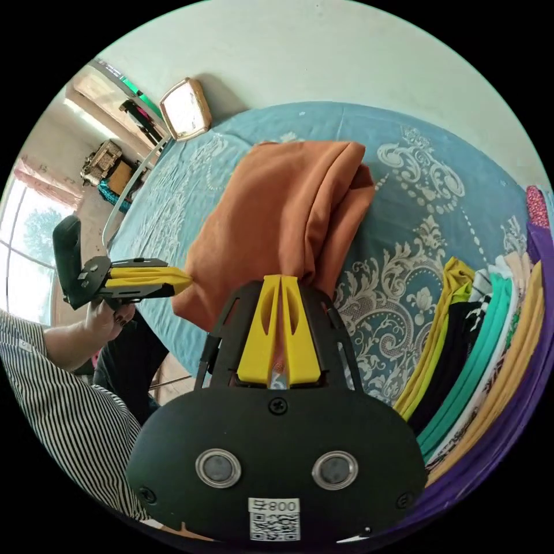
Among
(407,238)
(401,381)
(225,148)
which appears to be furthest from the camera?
(225,148)

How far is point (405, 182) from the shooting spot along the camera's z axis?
0.815ft

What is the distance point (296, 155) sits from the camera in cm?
24.2

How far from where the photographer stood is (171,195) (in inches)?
21.38

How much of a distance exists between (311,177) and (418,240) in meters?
0.224

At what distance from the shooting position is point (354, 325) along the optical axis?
9.34 inches

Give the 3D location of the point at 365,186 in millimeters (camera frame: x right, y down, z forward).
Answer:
(145, -156, 217)

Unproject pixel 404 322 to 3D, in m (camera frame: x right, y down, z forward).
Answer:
(0.206, 0.066, 0.210)

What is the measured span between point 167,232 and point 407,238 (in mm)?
678

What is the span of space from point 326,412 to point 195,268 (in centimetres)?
24.9

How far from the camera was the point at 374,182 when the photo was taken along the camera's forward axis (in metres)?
0.266

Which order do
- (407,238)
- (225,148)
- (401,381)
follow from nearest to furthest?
(401,381), (407,238), (225,148)

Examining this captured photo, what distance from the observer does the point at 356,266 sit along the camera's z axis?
255 mm

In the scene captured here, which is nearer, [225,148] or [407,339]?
[407,339]

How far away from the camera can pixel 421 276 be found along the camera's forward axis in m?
0.212

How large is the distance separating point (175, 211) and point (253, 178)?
42.9 cm

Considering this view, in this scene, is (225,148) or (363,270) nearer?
(363,270)

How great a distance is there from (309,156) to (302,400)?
12.89 inches

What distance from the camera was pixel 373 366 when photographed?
210 millimetres

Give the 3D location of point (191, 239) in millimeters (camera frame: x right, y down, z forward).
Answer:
(-246, -121, 419)

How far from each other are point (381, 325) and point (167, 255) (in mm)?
579

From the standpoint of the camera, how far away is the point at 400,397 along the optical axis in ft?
0.575

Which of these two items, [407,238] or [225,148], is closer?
[407,238]
